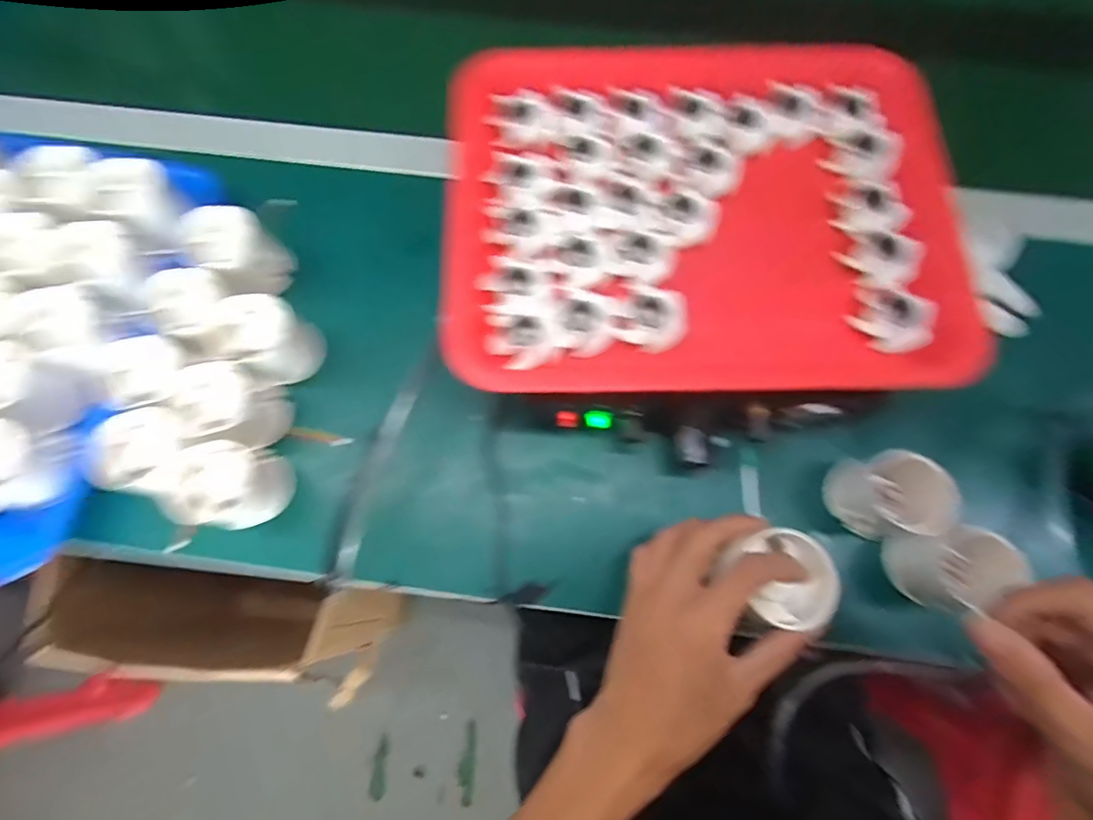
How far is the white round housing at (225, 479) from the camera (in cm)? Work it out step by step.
Edge pixels: (160, 488), (292, 500)
Physical size ≈ 9.4 cm
Apparent size = √((292 - 160)² + (500 - 488)²) = 133 px
Focal length ≈ 490 px
Depth = focal length · physical size / apparent size = 490 · 9.4 / 133 = 34.6 cm
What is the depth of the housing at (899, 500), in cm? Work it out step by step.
Edge pixels: (823, 501), (958, 487)
Physical size ≈ 9.3 cm
Apparent size = √((958 - 823)² + (501 - 487)²) = 136 px
Depth = focal length · physical size / apparent size = 490 · 9.3 / 136 = 33.5 cm
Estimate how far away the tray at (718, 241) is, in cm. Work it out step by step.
Edge pixels: (444, 224), (960, 217)
Physical size ≈ 35.8 cm
Apparent size = √((960 - 444)² + (224 - 217)²) = 516 px
Depth = focal length · physical size / apparent size = 490 · 35.8 / 516 = 34.0 cm
